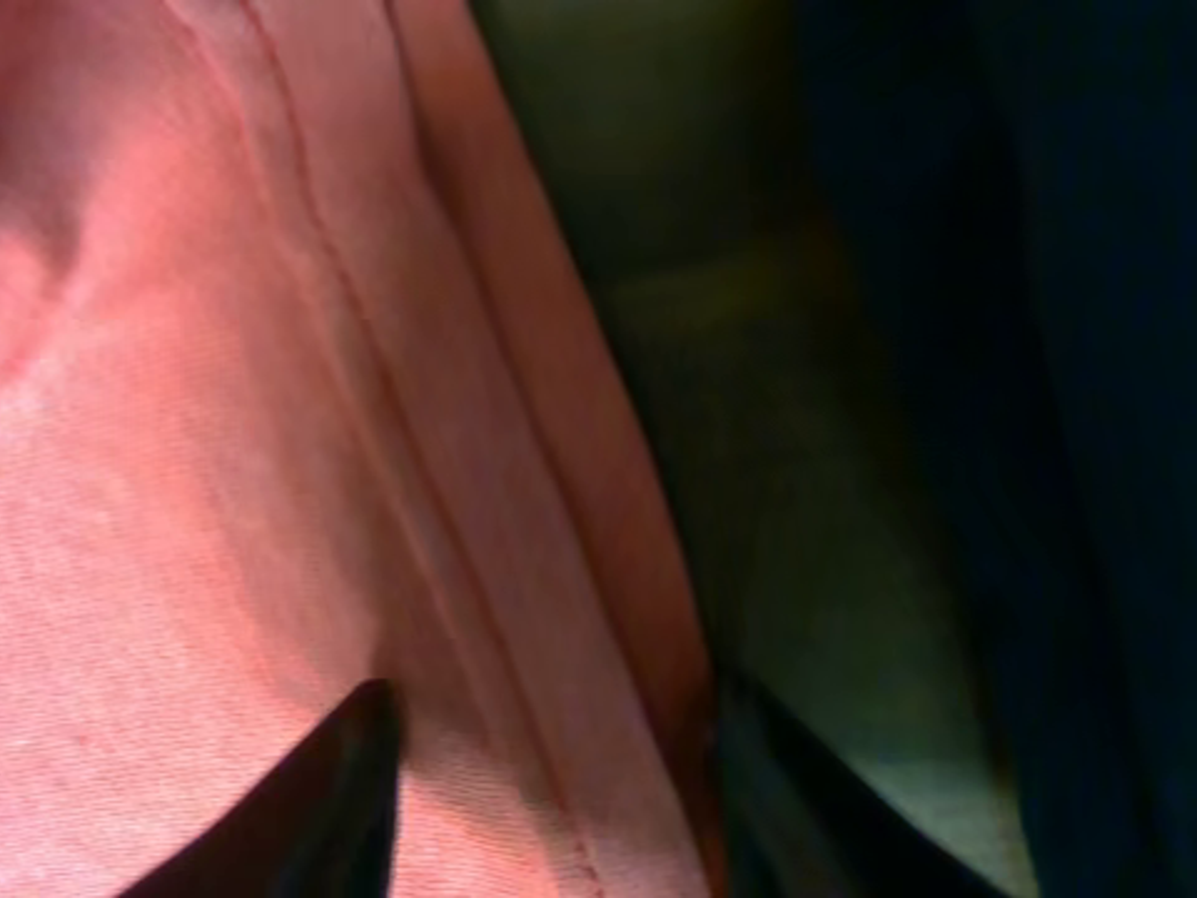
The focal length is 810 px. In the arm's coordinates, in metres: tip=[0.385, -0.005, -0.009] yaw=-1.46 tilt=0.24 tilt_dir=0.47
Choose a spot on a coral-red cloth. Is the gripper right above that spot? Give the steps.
Coral-red cloth: at (205, 465)
Where the gripper would land: (549, 742)
Gap right in the image ~ -0.040 m
Gap up in the image ~ 0.032 m
Image right, in the arm's axes = (cos(yaw), sin(yaw)) = (cos(-1.46), sin(-1.46)) = (0.111, -0.994)
Image up, in the arm's axes = (-sin(yaw), cos(yaw)) = (0.994, 0.111)
Move = gap right * image right + gap up * image up = -0.040 * (0.111, -0.994) + 0.032 * (0.994, 0.111) = (0.027, 0.043) m
Target = tip + move = (0.385, -0.005) + (0.027, 0.043) = (0.412, 0.038) m
Distance to move = sqrt(0.027**2 + 0.043**2) = 0.051 m
Lined up (within 0.02 m)? 0.051 >= 0.02, so no
